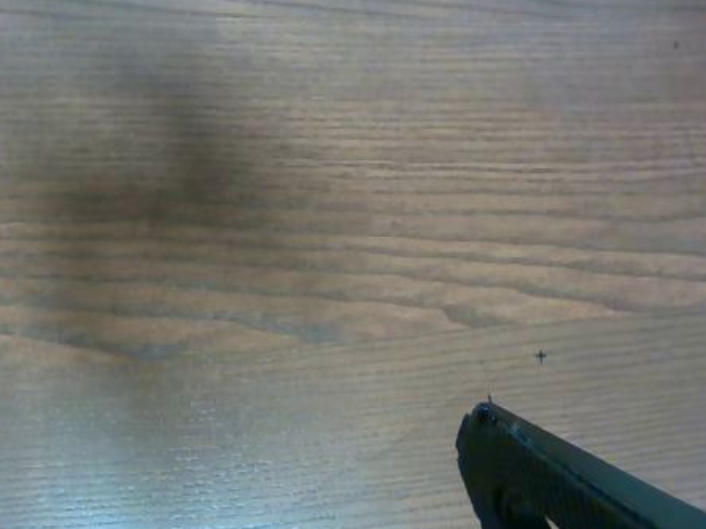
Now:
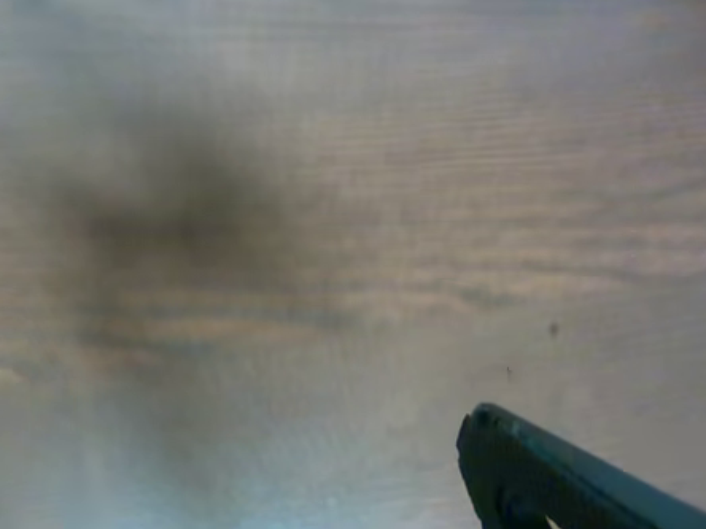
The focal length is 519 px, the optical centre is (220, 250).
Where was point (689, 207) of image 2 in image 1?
[688, 236]
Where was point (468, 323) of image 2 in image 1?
[453, 343]
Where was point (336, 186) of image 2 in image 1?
[325, 183]
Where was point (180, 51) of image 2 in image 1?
[167, 19]
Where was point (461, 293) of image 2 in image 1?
[449, 310]
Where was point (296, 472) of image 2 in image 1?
[258, 494]
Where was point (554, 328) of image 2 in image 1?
[541, 354]
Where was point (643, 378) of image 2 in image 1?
[627, 414]
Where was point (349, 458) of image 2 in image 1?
[316, 481]
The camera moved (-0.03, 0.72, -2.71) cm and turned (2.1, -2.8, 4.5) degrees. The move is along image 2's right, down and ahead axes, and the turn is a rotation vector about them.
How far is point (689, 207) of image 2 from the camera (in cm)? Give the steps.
Same point in image 1: (688, 236)
Lens distortion: small
With the camera's turn undone = (688, 236) rotated by (-2.1, 2.8, -4.5) degrees = (733, 215)
Parallax in x = 733 - 689 = 44 px
Pixels from centre = 733 - 220 = 513 px
Depth = (focal length * move right - pixels from centre * move ahead) / parallax = (519 * (-0.03) - 513 * (-2.71)) / 44 = (-15.57 - (-1390.23)) / 44 = 1374.66 / 44 = 31.2 cm
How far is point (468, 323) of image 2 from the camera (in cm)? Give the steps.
Same point in image 1: (453, 343)
Lens distortion: small
With the camera's turn undone = (453, 343) rotated by (-2.1, 2.8, -4.5) degrees = (493, 345)
Parallax in x = 493 - 468 = 25 px
Pixels from centre = 493 - 220 = 273 px
Depth = (focal length * move right - pixels from centre * move ahead) / parallax = (519 * (-0.03) - 273 * (-2.71)) / 25 = (-15.57 - (-739.83)) / 25 = 724.26 / 25 = 29.0 cm
